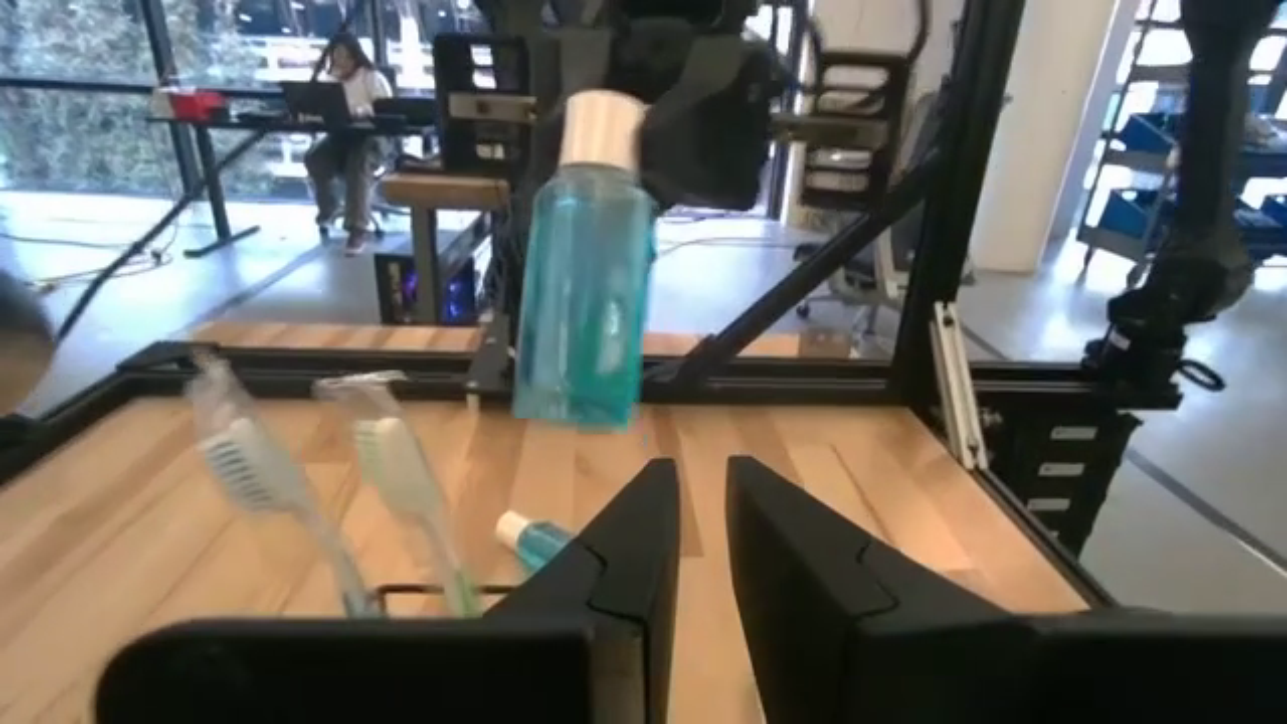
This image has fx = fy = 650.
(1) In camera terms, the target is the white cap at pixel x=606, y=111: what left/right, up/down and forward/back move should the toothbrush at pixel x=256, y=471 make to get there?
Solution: 9.6 centimeters right, then 9.8 centimeters up, then 0.0 centimeters forward.
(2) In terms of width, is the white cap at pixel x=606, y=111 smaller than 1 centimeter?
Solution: No.
